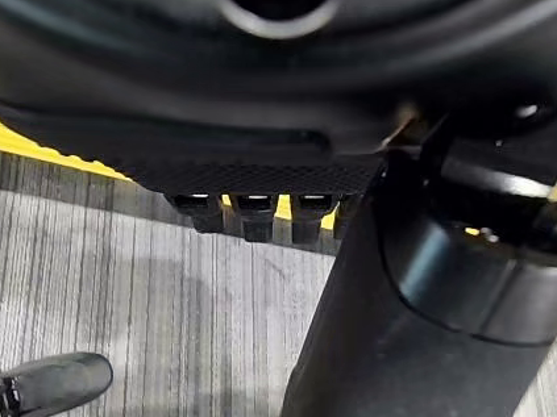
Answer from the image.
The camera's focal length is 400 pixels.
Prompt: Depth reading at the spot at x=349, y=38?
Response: 4.9 cm

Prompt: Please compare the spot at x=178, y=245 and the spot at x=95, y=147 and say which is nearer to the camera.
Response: the spot at x=95, y=147

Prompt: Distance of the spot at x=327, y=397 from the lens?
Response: 6.4 cm

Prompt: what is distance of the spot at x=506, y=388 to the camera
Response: 5.8 cm

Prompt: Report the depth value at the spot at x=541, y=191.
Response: 6.0 cm

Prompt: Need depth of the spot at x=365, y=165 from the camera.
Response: 7.4 cm

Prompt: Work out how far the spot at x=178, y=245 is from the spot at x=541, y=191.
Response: 57.6 cm

